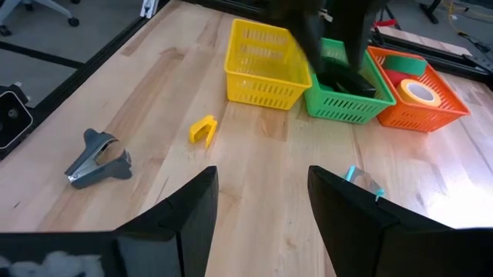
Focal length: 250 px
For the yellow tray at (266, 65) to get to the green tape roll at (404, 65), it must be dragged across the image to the right.
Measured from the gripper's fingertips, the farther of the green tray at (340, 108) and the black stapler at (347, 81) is the black stapler.
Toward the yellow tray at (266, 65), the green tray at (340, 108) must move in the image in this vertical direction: up.
